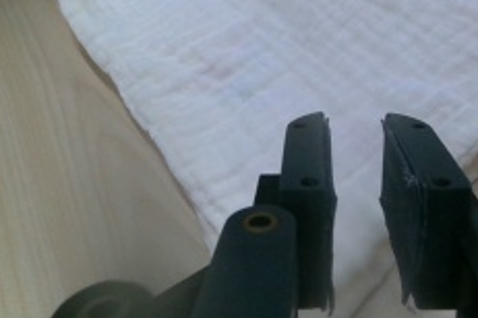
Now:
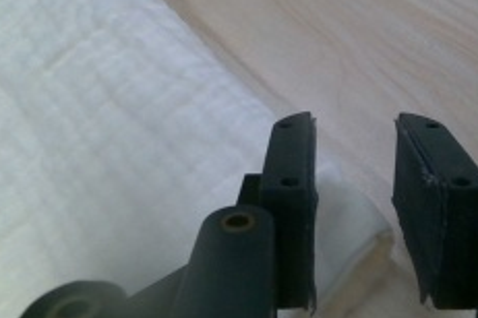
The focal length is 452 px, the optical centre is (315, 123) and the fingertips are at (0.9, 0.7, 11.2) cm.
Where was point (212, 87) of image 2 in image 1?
out of view
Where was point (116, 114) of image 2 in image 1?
[356, 0]
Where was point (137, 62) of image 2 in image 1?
out of view
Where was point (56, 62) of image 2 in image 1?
out of view
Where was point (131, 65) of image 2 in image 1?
out of view
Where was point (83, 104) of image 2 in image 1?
out of view
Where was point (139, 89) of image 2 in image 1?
out of view
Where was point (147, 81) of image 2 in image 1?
out of view
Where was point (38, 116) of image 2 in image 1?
[286, 5]
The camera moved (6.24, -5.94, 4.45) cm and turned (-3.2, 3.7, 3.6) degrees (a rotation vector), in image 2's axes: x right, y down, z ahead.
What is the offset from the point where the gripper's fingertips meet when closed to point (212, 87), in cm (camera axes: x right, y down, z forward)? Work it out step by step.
In image 1: out of view, so can't triangulate
Depth ~ 14.0 cm
Right of the camera = (x - centre x) * depth / focal length = (212 - 315) * 14.0 / 452 = -3.2 cm
Down from the camera = (y - centre y) * depth / focal length = (87 - 123) * 14.0 / 452 = -1.1 cm
Offset = (right, down, depth) - fingertips = (-3.2, -1.1, 14.0) - (0.9, 0.7, 11.2) = (-4.1, -1.8, 2.8) cm
Between the fingers? no
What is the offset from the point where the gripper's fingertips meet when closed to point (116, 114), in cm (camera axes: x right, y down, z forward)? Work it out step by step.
In image 1: (356, 0)
Lens distortion: small
Corrected for the turn = (356, 0) rotated by (3.2, -3.7, -3.6) degrees = (318, -29)
Shift in x = 318 - 116 = 202 px
Pixels from centre = 318 - 315 = 3 px
Depth = (focal length * move right - pixels from centre * move ahead) / shift = (452 * 6.24 - 3 * 4.45) / 202 = (2820.48 - 13.35) / 202 = 2807.13 / 202 = 13.9 cm
Right of the camera = (x - centre x) * depth / focal length = (116 - 315) * 13.9 / 452 = -6.1 cm
Down from the camera = (y - centre y) * depth / focal length = (114 - 123) * 13.9 / 452 = -0.3 cm
Offset = (right, down, depth) - fingertips = (-6.1, -0.3, 13.9) - (0.9, 0.7, 11.2) = (-7.0, -1.0, 2.7) cm
Between the fingers? no
